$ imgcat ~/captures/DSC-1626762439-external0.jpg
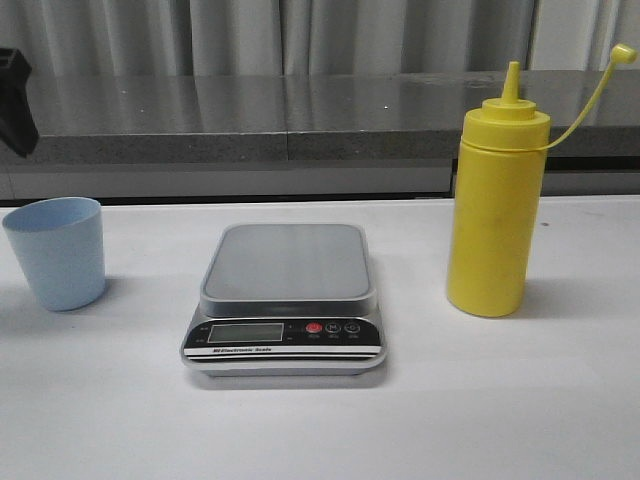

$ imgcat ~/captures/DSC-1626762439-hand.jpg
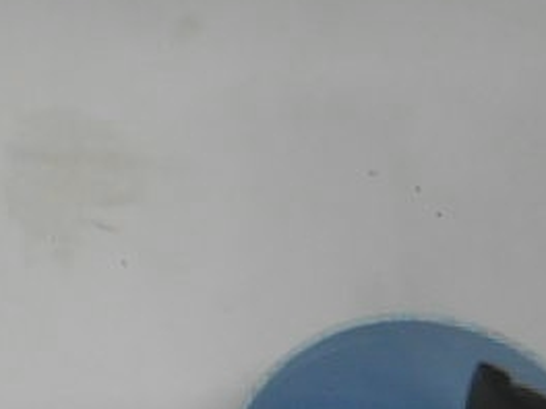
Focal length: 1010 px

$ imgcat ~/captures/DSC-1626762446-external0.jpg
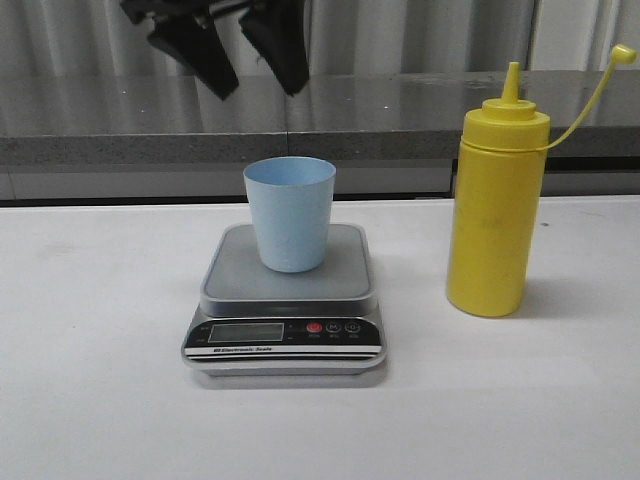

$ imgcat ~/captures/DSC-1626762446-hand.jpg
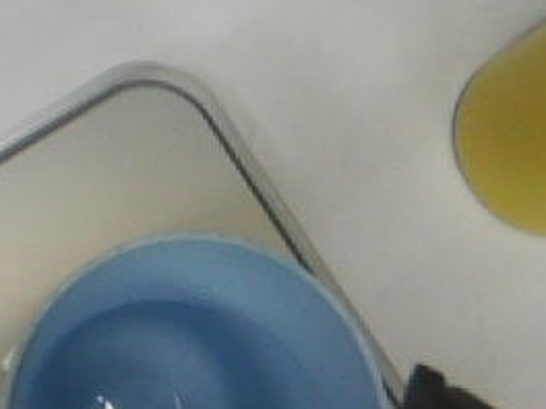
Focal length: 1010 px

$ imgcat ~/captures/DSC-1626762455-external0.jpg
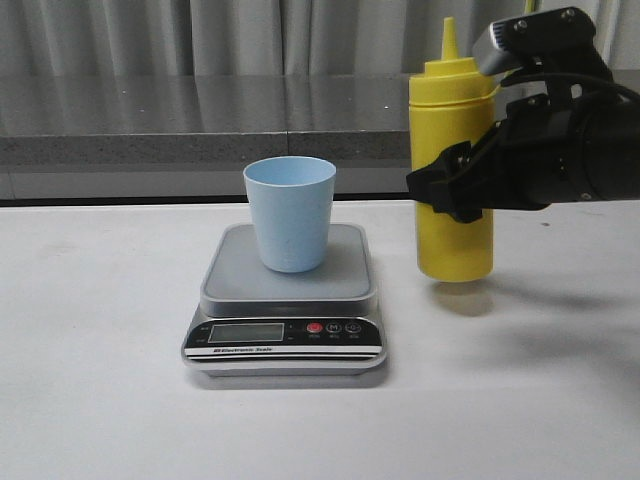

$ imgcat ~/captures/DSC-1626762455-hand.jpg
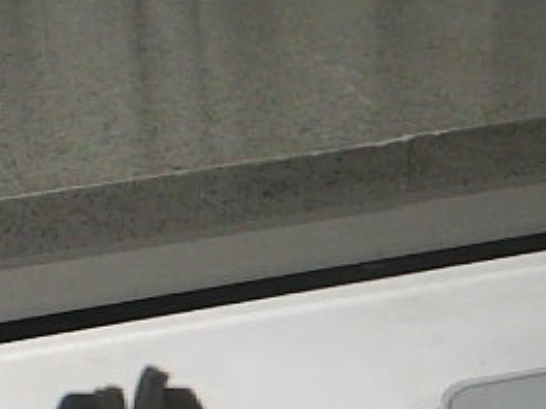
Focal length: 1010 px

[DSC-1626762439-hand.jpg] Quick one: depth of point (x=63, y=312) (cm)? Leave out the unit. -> 26.2
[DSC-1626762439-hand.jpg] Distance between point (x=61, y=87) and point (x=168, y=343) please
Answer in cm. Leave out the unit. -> 7.9
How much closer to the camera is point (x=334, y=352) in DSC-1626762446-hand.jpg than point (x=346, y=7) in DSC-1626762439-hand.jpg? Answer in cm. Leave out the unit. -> 9.7
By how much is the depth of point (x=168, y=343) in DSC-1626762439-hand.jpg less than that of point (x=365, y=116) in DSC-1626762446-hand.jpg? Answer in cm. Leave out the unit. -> 7.2
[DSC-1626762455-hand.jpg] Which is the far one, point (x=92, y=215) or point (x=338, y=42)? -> point (x=338, y=42)
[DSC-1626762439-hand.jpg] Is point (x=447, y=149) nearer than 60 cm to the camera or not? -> yes
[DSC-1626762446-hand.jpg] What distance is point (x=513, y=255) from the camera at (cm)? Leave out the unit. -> 34.1
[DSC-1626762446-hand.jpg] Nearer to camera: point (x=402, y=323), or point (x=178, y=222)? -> point (x=178, y=222)
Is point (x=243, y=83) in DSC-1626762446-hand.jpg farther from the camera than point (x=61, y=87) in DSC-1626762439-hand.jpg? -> yes
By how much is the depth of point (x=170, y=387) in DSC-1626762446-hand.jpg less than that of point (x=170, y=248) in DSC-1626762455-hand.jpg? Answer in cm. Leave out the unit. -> 32.7
